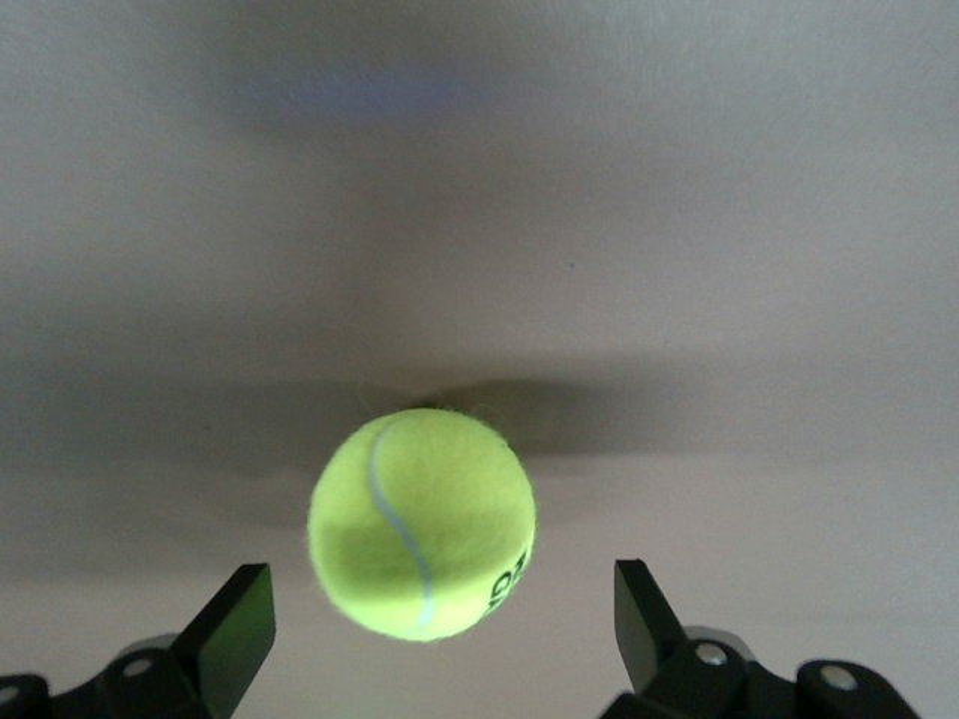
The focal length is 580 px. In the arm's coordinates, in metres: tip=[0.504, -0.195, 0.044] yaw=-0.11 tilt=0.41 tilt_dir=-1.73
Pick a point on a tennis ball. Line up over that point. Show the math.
Tennis ball: at (421, 528)
Spot straight below the gripper: (444, 572)
Gap right in the image: about -0.005 m
Gap up in the image: about 0.021 m
Image right, in the arm's axes = (cos(yaw), sin(yaw)) = (cos(-0.11), sin(-0.11)) = (0.994, -0.110)
Image up, in the arm's axes = (-sin(yaw), cos(yaw)) = (0.110, 0.994)
Move = gap right * image right + gap up * image up = -0.005 * (0.994, -0.110) + 0.021 * (0.110, 0.994) = (-0.003, 0.021) m
Target = tip + move = (0.504, -0.195) + (-0.003, 0.021) = (0.501, -0.174) m
Length of the move = sqrt((-0.003)^2 + 0.021^2) = 0.021 m
Lined up before the move (within 0.02 m)? 0.021 >= 0.02, so no
